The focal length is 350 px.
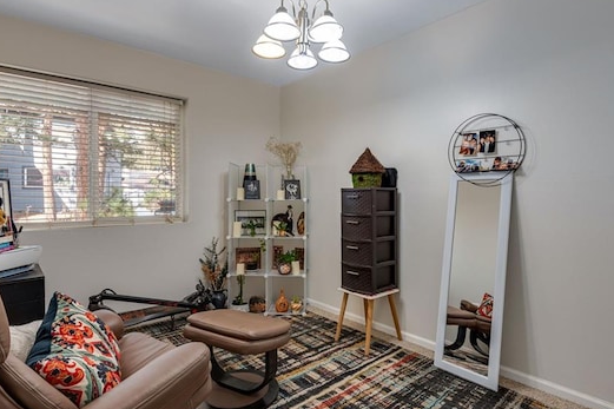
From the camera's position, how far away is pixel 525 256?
2216 mm

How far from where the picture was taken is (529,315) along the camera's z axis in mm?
2192

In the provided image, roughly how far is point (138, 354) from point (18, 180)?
2042mm

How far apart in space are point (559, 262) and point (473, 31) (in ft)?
5.55

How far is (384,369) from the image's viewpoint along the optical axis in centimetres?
248

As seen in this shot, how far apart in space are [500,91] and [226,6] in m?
2.01

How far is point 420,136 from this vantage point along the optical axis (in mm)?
2800

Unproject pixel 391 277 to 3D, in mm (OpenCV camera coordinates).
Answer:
(729, 622, 2949)

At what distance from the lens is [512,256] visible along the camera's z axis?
2.27m

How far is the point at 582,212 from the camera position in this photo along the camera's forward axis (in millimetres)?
1972

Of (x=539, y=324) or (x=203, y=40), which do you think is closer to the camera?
(x=539, y=324)

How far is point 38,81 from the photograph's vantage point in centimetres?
293

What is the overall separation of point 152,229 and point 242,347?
6.23 feet

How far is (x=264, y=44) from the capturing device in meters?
2.01

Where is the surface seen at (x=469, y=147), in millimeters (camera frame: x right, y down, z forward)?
(1183, -411, 2458)

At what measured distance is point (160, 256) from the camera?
347 centimetres

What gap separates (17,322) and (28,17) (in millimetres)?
2280

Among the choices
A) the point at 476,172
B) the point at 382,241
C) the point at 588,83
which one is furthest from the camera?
the point at 382,241

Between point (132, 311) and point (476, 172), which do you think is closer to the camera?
point (476, 172)

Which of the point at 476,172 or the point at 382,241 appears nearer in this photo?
the point at 476,172

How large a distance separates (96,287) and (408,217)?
8.99 feet

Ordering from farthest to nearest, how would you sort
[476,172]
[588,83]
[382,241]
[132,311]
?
1. [132,311]
2. [382,241]
3. [476,172]
4. [588,83]

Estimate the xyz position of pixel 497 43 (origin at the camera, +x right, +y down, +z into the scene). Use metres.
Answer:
(1.32, -1.12, 2.32)
